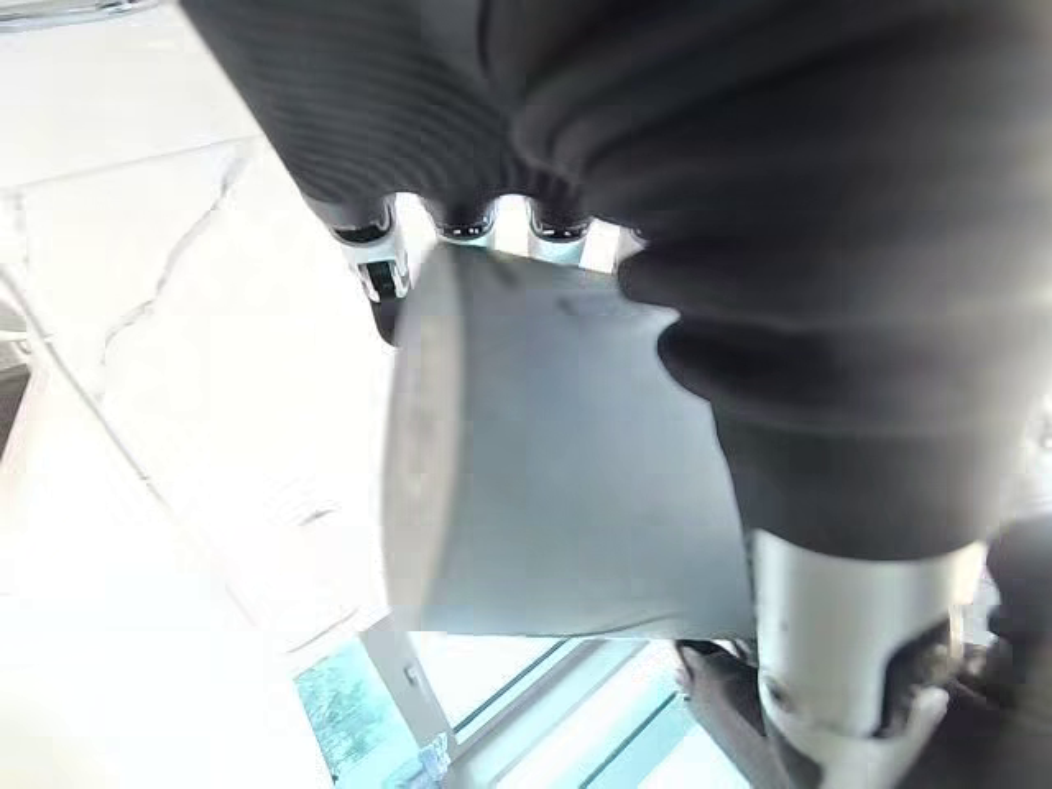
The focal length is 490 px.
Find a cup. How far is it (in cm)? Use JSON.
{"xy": [559, 477], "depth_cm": 8.5}
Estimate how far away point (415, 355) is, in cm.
10.0
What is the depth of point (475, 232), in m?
0.120
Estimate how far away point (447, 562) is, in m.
0.081
